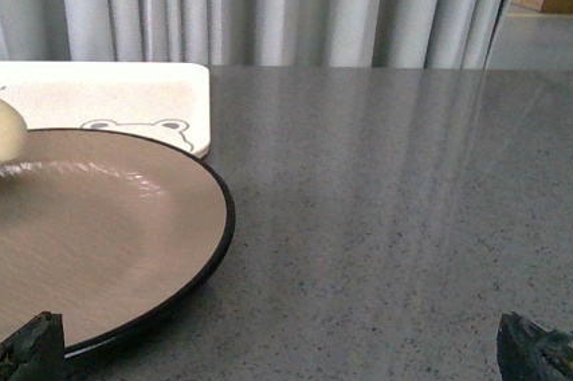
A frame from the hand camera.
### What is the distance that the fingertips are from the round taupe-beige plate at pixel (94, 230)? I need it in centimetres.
Around 24.8 cm

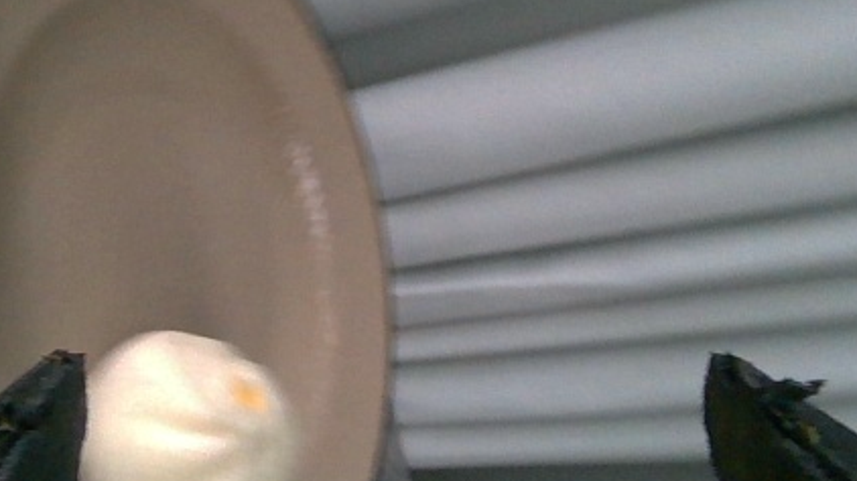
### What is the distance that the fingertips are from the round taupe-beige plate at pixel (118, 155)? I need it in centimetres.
Around 17.5 cm

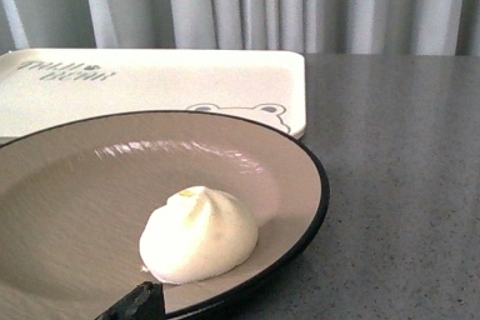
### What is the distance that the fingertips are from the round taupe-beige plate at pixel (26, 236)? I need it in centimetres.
Around 25.3 cm

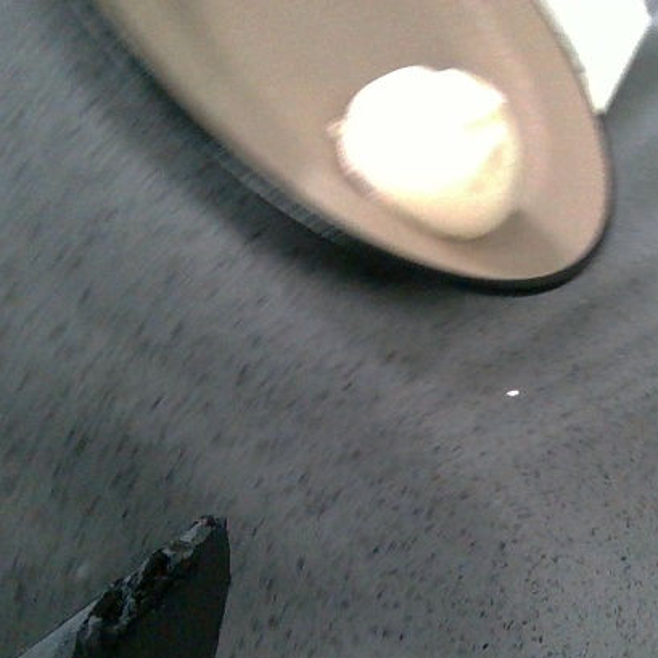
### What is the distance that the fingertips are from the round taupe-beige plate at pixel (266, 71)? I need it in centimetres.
Around 18.9 cm

